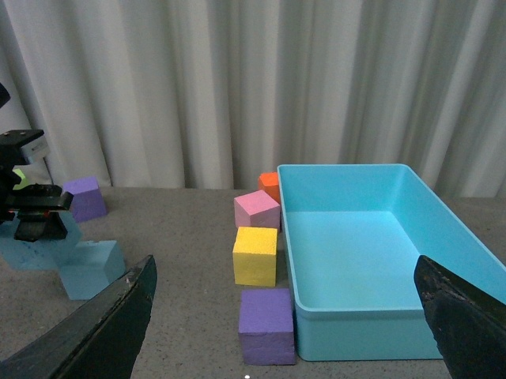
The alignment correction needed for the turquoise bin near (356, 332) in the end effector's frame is 10 centimeters to the right and 22 centimeters down.
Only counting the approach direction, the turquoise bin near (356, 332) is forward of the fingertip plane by 13 centimeters.
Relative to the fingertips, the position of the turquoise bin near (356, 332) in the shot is lower.
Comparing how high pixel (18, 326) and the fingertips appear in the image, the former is lower.
